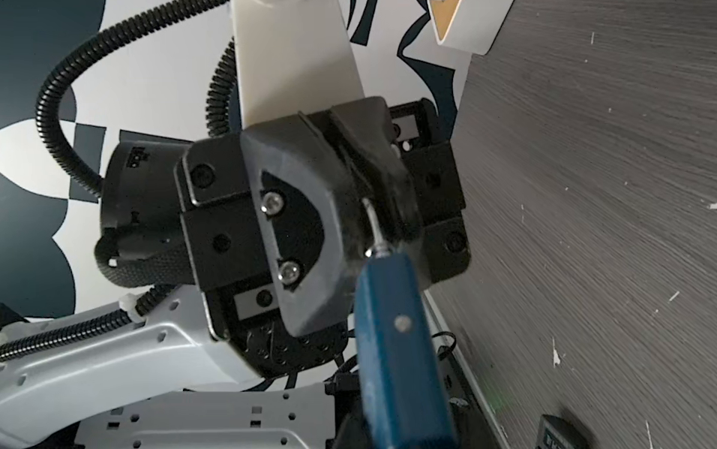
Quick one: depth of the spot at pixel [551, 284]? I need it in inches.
Approximately 16.5 inches

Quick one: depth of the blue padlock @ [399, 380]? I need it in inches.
Approximately 3.3 inches

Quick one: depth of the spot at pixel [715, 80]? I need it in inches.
Approximately 10.7 inches

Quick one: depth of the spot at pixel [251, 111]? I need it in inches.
Approximately 7.4 inches

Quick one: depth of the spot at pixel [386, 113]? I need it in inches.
Approximately 6.4 inches

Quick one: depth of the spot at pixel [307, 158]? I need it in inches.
Approximately 5.1 inches

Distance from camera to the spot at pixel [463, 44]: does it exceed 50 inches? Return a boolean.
False

